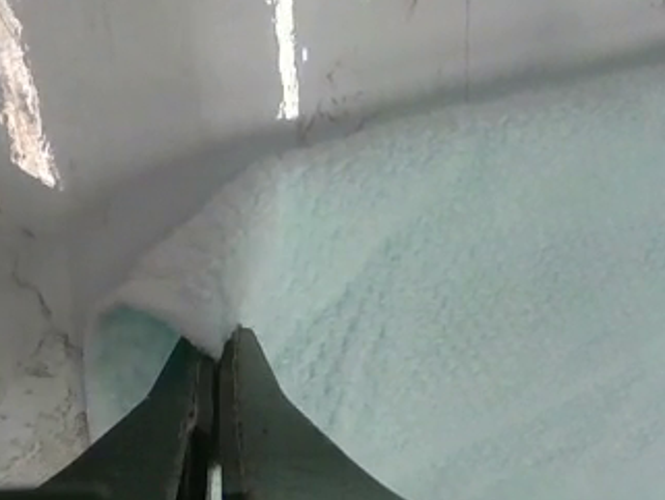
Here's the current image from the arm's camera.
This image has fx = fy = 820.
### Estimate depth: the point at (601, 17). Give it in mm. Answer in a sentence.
From the viewpoint of this photo, the point at (601, 17) is 208 mm away.

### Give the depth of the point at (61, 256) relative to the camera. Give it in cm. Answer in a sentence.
The point at (61, 256) lies at roughly 13.9 cm from the camera.

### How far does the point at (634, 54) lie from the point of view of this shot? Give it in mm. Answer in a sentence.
The distance from the camera to the point at (634, 54) is 222 mm.

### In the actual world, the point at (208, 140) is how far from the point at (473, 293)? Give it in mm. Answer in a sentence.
Taking depth into account, the point at (208, 140) and the point at (473, 293) are 88 mm apart.

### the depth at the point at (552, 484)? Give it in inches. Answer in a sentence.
The point at (552, 484) sits 10.6 in from the camera.

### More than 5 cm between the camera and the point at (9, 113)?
Yes.

